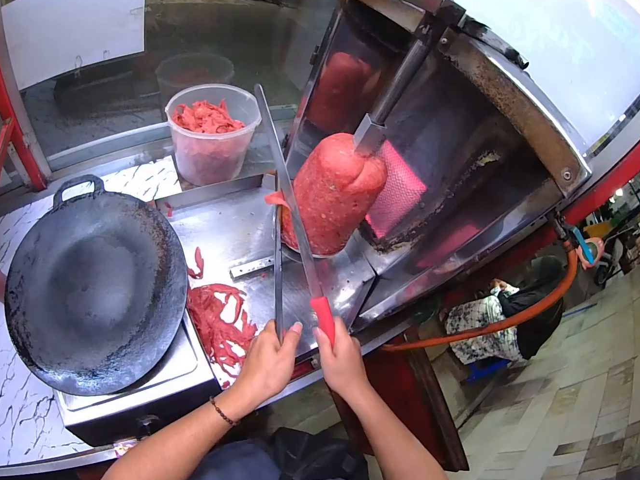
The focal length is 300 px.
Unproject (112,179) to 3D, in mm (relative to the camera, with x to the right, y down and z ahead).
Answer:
(-516, -162, 604)

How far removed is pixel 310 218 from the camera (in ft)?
1.405

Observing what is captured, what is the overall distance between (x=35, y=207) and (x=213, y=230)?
0.507m

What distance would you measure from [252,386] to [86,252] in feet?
1.116

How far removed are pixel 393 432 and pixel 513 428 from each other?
148.8 cm

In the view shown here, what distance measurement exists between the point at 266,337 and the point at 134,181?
0.532 meters

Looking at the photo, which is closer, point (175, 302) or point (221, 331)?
point (175, 302)

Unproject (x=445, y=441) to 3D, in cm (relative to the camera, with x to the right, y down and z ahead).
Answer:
(34.0, 51.5, 59.5)

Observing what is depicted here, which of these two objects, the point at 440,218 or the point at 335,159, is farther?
the point at 440,218

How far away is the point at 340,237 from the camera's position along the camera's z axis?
0.459 m

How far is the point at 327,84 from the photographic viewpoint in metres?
0.570

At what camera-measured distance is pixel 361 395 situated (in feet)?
1.324

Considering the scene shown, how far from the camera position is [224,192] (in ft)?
2.152

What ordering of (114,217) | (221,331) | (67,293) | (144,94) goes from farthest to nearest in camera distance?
(144,94)
(221,331)
(114,217)
(67,293)

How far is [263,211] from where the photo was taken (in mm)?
672

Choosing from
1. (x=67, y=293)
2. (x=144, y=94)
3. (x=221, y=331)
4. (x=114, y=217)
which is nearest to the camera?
(x=67, y=293)

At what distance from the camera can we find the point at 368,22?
35.8cm

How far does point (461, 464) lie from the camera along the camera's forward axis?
55.1cm

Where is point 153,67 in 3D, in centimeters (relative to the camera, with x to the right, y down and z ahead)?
(-54.0, -59.3, 75.7)

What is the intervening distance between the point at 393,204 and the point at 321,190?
0.591 ft

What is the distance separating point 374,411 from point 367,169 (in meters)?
0.344

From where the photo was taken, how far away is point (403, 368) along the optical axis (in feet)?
2.356

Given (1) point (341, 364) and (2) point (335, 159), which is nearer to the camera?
(2) point (335, 159)
